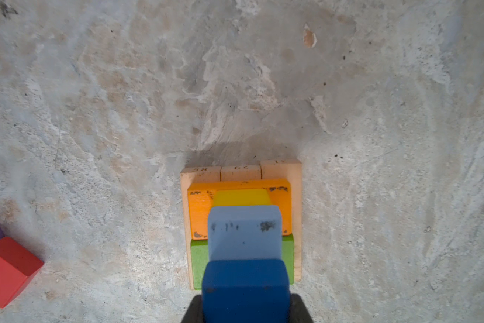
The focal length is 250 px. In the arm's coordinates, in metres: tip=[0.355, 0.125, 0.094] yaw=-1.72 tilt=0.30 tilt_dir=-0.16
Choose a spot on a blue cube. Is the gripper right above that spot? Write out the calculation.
Blue cube: at (245, 317)
Spot straight below the gripper: (245, 311)
Error right in the picture: about 0.000 m
Error up in the picture: about 0.005 m (as if seen from straight overhead; perspective puts the point's pixel below the landing spot)
Picture right, in the arm's axes = (cos(yaw), sin(yaw)) = (cos(-1.72), sin(-1.72)) = (-0.149, -0.989)
Picture up, in the arm's axes = (-sin(yaw), cos(yaw)) = (0.989, -0.149)
Move = error right * picture right + error up * picture up = 0.000 * (-0.149, -0.989) + 0.005 * (0.989, -0.149) = (0.005, -0.001) m
Target = tip + move = (0.355, 0.125) + (0.005, -0.001) = (0.360, 0.124) m
Length of the move = sqrt(0.005^2 + (-0.001)^2) = 0.005 m
Lined up (within 0.02 m)? 0.005 < 0.02, so yes
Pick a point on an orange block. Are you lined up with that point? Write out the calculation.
Orange block: at (200, 213)
Spot straight below the gripper: (245, 311)
Error right in the picture: about -0.025 m
Error up in the picture: about 0.018 m
Picture right, in the arm's axes = (cos(yaw), sin(yaw)) = (cos(-1.72), sin(-1.72)) = (-0.149, -0.989)
Picture up, in the arm's axes = (-sin(yaw), cos(yaw)) = (0.989, -0.149)
Move = error right * picture right + error up * picture up = -0.025 * (-0.149, -0.989) + 0.018 * (0.989, -0.149) = (0.022, 0.022) m
Target = tip + move = (0.355, 0.125) + (0.022, 0.022) = (0.377, 0.147) m
Length of the move = sqrt(0.022^2 + 0.022^2) = 0.031 m
Lined up (within 0.02 m)? 0.031 >= 0.02, so no
